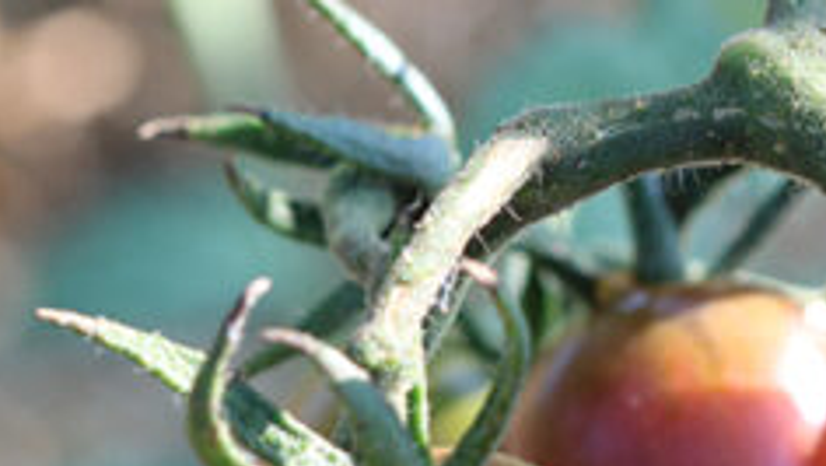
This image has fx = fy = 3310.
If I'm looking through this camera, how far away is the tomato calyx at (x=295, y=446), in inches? 8.2 inches
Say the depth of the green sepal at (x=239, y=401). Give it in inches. 8.3 inches
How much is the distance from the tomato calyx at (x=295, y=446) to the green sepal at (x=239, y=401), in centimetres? 0.5 centimetres
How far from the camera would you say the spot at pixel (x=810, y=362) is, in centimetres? 26.1 centimetres
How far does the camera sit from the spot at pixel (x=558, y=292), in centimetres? 28.5 centimetres
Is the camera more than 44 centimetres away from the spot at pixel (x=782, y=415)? nope
